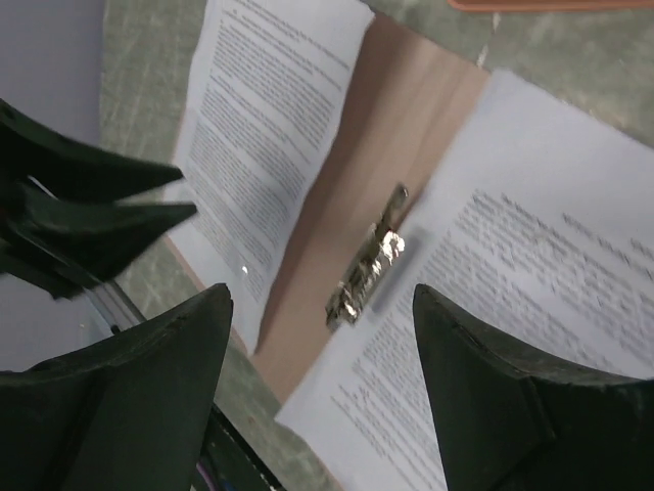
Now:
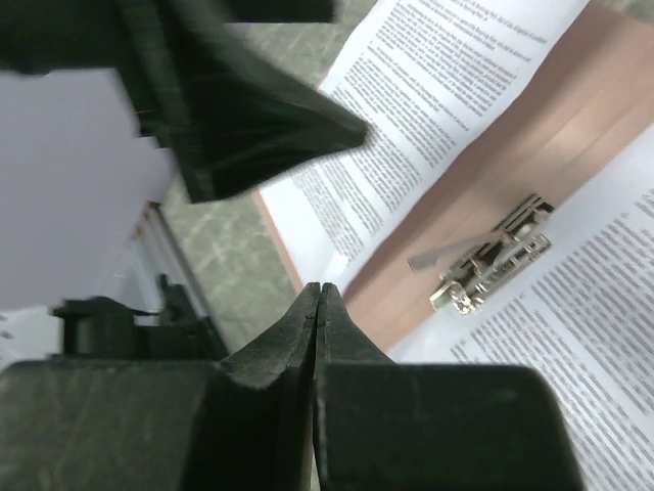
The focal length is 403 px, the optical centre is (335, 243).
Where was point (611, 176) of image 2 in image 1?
[430, 200]
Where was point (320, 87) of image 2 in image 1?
[184, 123]
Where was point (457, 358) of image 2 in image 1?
[359, 375]
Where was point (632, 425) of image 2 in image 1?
hidden
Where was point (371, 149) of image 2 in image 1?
[242, 186]
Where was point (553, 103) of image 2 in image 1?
[372, 129]
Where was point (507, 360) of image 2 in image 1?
[394, 371]
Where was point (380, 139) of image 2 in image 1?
[247, 175]
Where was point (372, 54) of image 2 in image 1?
[216, 84]
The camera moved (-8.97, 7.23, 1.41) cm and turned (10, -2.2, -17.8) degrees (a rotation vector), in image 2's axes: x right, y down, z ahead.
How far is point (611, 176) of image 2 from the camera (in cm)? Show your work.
In image 1: (430, 200)
Lens distortion: small
With the camera's turn undone = (430, 200) rotated by (-10, 2.2, 17.8) degrees = (444, 303)
Parallax in x = 444 − 611 = -167 px
Pixels from centre = 444 − 335 = 109 px
Depth = (focal length × move right − pixels from centre × move ahead) / parallax = (403 × (-8.97) − 109 × 1.41) / (-167) = (-3614.91 − 153.69) / (-167) = -3768.6 / (-167) = 22.6 cm
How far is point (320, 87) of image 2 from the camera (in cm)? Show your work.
In image 1: (184, 123)
Lens distortion: small
With the camera's turn undone = (184, 123) rotated by (-10, 2.2, 17.8) degrees = (238, 161)
Parallax in x = 238 − 320 = -82 px
Pixels from centre = 238 − 335 = -97 px
Depth = (focal length × move right − pixels from centre × move ahead) / parallax = (403 × (-8.97) − (-97) × 1.41) / (-82) = (-3614.91 − (-136.77)) / (-82) = -3478.14 / (-82) = 42.4 cm
